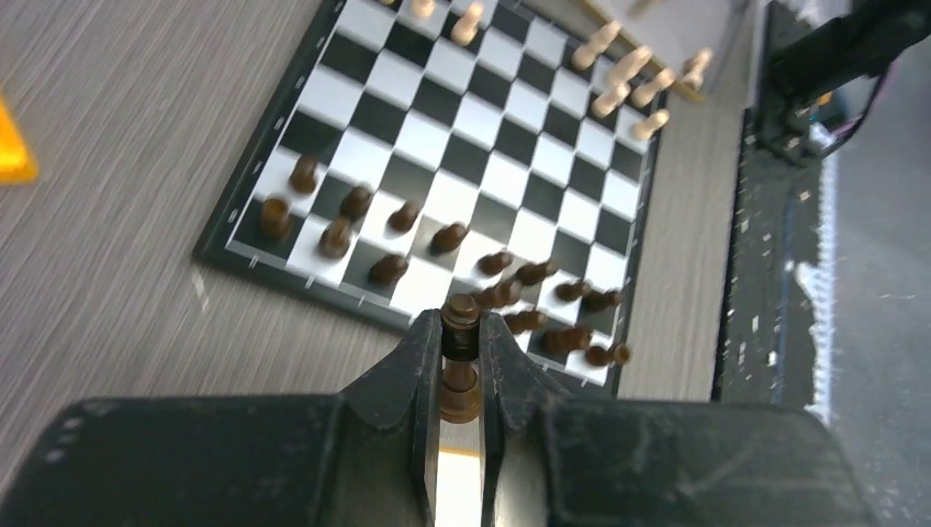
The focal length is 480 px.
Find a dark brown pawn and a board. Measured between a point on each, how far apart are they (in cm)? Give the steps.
Dark brown pawn: pixel (302, 180), depth ≈ 26.9 cm
Board: pixel (447, 123), depth ≈ 32.6 cm
Difference across the image ≈ 9.4 cm
Depth difference = 32.6 - 26.9 = 5.7 cm
Straight-line distance = sqrt(difference across the image^2 + depth difference^2) = sqrt(9.4^2 + 5.7^2) = 11.0 cm
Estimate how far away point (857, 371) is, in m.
0.451
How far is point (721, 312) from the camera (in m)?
0.407
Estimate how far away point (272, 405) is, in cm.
3.4
